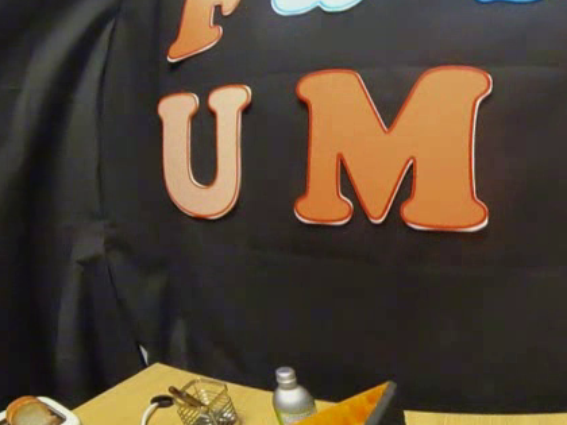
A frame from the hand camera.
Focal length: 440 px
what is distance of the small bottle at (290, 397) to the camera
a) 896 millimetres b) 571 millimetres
b
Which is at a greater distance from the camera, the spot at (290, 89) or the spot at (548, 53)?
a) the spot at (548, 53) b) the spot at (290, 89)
b
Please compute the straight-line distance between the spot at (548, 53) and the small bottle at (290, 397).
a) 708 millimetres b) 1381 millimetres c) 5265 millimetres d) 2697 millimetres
a
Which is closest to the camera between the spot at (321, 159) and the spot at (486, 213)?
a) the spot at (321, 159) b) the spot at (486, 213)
b
